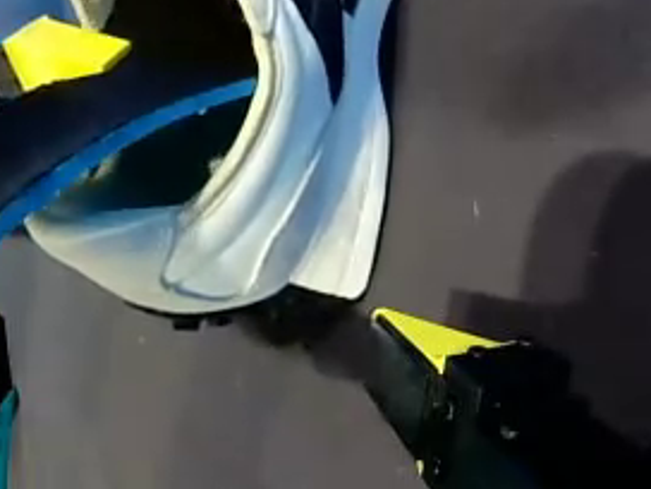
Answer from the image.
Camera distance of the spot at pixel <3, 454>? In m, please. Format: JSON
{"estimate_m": 0.367}
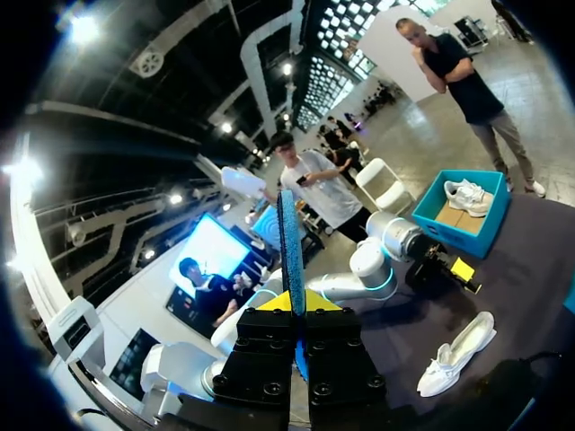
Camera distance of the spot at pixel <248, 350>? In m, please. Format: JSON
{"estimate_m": 0.069}
